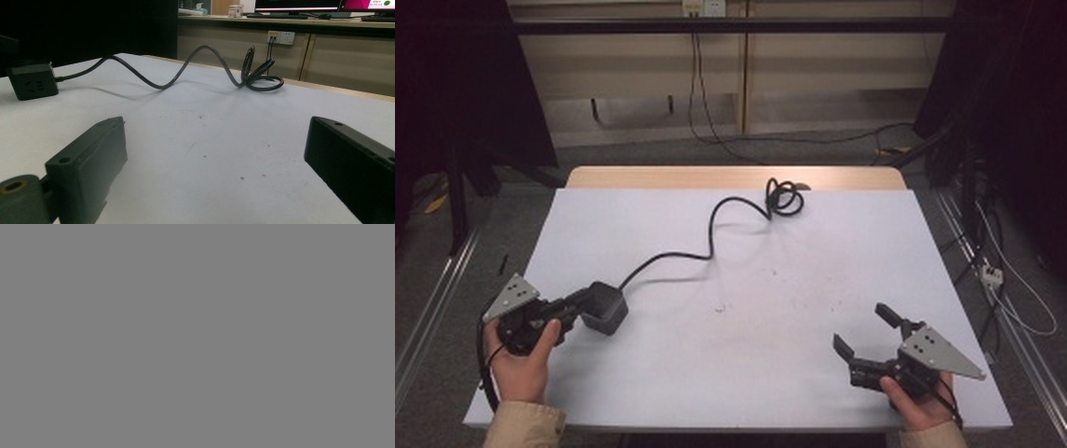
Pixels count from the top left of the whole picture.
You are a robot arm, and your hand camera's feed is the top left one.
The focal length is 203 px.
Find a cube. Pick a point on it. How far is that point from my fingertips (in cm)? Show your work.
Where the fingertips would meet: pixel (213, 123), depth: about 11.2 cm
Cube: pixel (33, 81), depth: about 33.6 cm
Ahead = object depth - fingertip depth = 33.6 - 11.2 = 22.4 cm
Right of the fingertips: about -28.1 cm
Down from the fingertips: about -5.7 cm
Distance = sqrt(ahead^2 + right^2 + down^2) = sqrt(22.4^2 + (-28.1)^2 + (-5.7)^2) = 36.4 cm
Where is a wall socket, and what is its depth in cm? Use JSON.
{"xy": [279, 35], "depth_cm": 130.6}
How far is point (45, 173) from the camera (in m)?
0.192
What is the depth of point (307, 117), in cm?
28.9
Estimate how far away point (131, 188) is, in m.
0.180
